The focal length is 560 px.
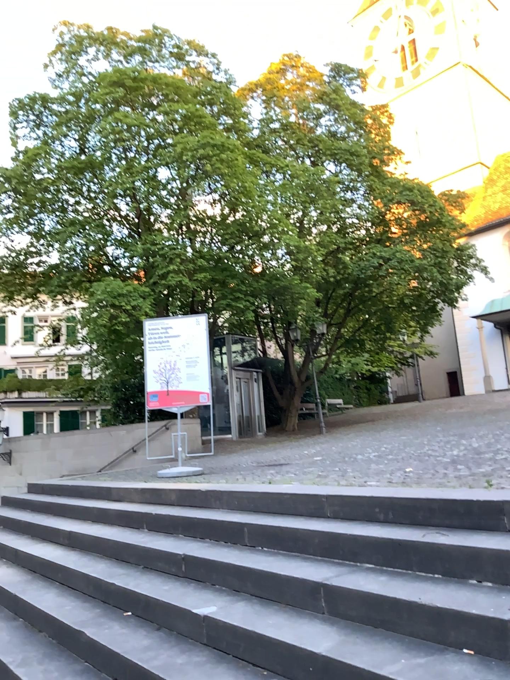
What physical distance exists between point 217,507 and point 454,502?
2.02m

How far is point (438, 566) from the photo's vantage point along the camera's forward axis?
2531 millimetres

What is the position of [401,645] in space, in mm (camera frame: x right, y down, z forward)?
(559, 1188, 2143)

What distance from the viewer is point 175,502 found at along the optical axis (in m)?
4.82

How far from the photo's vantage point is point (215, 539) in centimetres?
392

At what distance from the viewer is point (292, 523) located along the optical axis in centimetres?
336

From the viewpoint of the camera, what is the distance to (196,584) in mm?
3324

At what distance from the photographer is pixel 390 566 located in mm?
2723

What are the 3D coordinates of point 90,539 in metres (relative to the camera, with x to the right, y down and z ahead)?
(-1.35, 1.71, 4.67)

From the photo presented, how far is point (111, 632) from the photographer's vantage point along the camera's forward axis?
3.09 metres

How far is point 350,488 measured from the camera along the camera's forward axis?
3.47 meters

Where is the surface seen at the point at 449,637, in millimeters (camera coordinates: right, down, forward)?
(728, 1137, 2105)

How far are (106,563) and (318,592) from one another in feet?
6.99

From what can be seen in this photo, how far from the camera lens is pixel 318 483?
396 cm
